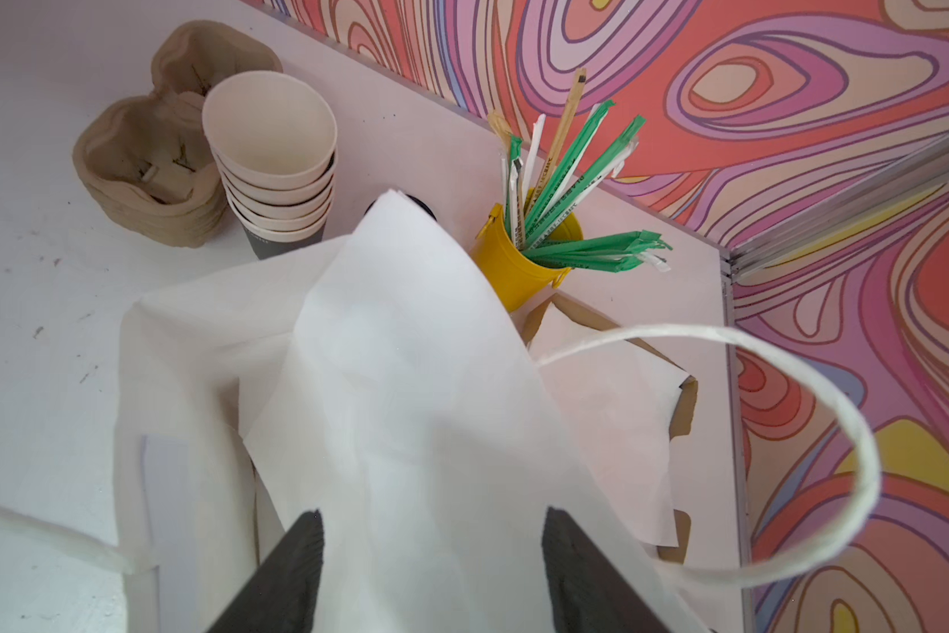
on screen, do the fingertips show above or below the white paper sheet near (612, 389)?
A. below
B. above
A.

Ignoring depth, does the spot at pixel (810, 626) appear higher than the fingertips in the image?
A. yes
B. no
B.

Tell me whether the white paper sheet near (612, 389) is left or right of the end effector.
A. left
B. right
B.

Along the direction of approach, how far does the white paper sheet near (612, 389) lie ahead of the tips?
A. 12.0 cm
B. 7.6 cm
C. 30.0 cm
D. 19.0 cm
C.

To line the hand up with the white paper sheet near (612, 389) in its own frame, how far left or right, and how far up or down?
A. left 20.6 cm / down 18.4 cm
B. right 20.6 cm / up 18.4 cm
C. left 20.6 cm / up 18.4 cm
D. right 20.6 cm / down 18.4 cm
D.

